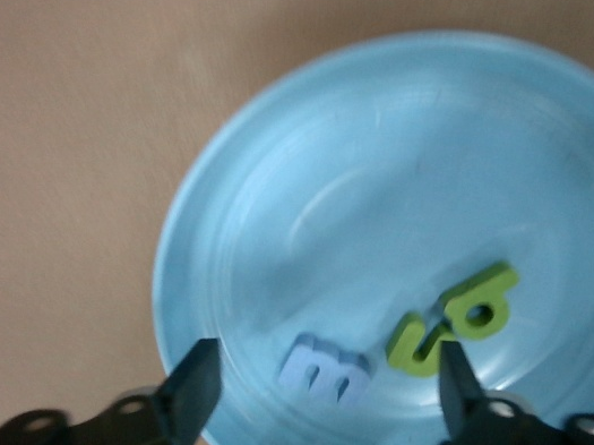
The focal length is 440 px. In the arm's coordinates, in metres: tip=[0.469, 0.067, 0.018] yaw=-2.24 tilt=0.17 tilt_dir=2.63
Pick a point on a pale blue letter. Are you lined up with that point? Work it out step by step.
Pale blue letter: at (324, 369)
Where the gripper would land: (330, 338)
Gap right in the picture ≈ -0.002 m
Gap up in the picture ≈ -0.013 m
Picture right, in the arm's axes = (cos(yaw), sin(yaw)) = (cos(-2.24), sin(-2.24)) = (-0.620, -0.784)
Picture up, in the arm's axes = (-sin(yaw), cos(yaw)) = (0.784, -0.620)
Move = gap right · picture right + gap up · picture up = -0.002 · (-0.620, -0.784) + (-0.013) · (0.784, -0.620) = (-0.009, 0.010) m
Target = tip + move = (0.469, 0.067) + (-0.009, 0.010) = (0.460, 0.077) m
Distance to move = √((-0.009)² + 0.010²) = 0.013 m
Lined up (within 0.02 m)? 0.013 < 0.02, so yes
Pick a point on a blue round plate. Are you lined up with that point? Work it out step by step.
Blue round plate: at (421, 110)
Where the gripper would land: (330, 338)
Gap right in the picture ≈ 0.036 m
Gap up in the picture ≈ 0.095 m
Picture right, in the arm's axes = (cos(yaw), sin(yaw)) = (cos(-2.24), sin(-2.24)) = (-0.620, -0.784)
Picture up, in the arm's axes = (-sin(yaw), cos(yaw)) = (0.784, -0.620)
Move = gap right · picture right + gap up · picture up = 0.036 · (-0.620, -0.784) + 0.095 · (0.784, -0.620) = (0.052, -0.087) m
Target = tip + move = (0.469, 0.067) + (0.052, -0.087) = (0.521, -0.020) m
Distance to move = √(0.052² + (-0.087)²) = 0.101 m
Lined up (within 0.02 m)? 0.101 ≥ 0.02, so no
